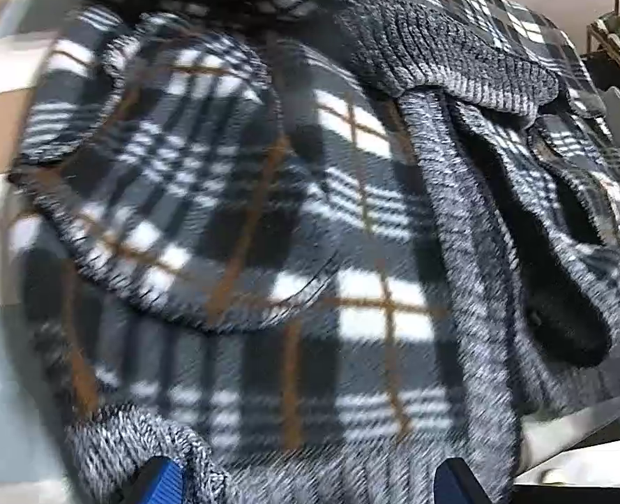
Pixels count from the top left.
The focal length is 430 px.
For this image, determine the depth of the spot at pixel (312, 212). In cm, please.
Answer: 13.8 cm.
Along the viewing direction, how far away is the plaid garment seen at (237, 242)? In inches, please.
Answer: 5.2 in.
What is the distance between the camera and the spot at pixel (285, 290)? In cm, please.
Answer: 12.9 cm.
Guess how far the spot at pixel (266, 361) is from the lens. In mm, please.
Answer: 122 mm.
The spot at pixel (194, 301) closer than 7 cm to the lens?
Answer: No.
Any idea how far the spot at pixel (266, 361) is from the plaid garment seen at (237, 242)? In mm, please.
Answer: 37 mm.
